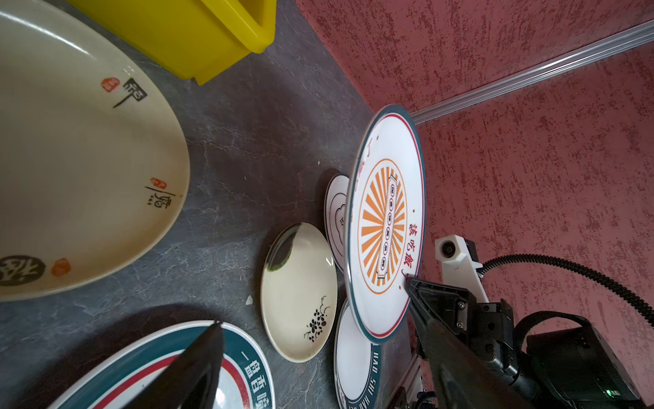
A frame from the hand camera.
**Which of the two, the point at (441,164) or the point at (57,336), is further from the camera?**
That would be the point at (441,164).

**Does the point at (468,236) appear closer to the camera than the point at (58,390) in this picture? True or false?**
false

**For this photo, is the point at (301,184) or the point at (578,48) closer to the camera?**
That's the point at (301,184).

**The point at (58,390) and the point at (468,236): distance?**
approx 83.4 cm

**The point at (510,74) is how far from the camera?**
The camera is 69.6 cm from the point at (510,74).

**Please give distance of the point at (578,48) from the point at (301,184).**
Straight line: 85.0 cm.

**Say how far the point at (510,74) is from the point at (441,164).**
approx 30.2 cm

